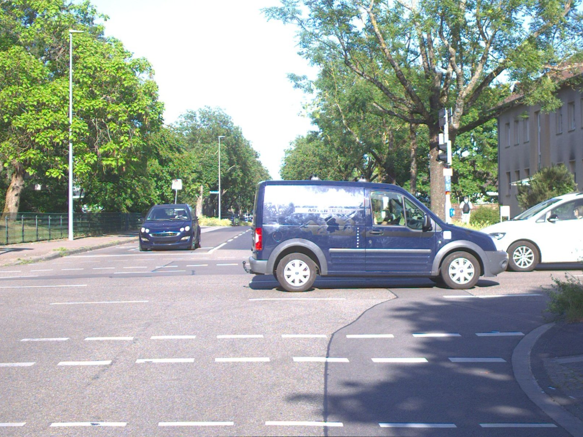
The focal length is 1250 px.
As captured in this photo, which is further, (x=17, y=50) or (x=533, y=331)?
(x=17, y=50)

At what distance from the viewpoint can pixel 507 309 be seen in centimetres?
1645

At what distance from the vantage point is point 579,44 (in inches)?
1476

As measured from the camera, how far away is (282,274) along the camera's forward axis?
65.3 ft

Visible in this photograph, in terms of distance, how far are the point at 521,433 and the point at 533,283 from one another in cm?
1352

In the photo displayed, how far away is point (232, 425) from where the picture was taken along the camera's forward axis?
325 inches

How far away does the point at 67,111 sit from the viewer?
5148cm

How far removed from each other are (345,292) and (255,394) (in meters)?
10.5

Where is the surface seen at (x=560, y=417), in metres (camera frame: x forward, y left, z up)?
(8.70, -1.88, -1.38)

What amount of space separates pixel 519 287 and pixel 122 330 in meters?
8.51

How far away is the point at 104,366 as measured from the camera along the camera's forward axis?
11.4 m

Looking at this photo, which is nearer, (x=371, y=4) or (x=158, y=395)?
(x=158, y=395)

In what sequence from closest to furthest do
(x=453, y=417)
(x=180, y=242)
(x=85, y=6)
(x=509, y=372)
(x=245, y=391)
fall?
(x=453, y=417), (x=245, y=391), (x=509, y=372), (x=180, y=242), (x=85, y=6)

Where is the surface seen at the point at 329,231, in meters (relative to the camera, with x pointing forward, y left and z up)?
(19.96, -0.62, -0.21)

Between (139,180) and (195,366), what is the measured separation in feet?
186

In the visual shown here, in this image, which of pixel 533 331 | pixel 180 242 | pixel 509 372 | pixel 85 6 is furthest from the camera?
pixel 85 6

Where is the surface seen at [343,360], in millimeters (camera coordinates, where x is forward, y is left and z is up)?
(11474, -478, -1298)

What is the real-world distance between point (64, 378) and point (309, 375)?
207 centimetres

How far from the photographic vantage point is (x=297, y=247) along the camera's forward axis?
65.4ft

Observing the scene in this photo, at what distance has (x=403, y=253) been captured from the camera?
20.1 metres

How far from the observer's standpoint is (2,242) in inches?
1536

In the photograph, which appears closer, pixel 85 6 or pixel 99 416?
pixel 99 416

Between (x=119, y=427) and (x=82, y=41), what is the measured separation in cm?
4731
